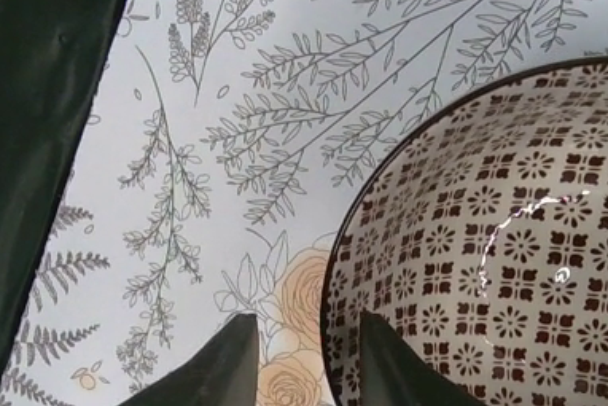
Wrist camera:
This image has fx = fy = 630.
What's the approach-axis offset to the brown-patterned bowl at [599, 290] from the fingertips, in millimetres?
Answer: 17 millimetres
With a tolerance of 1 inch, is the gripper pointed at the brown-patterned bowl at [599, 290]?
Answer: no
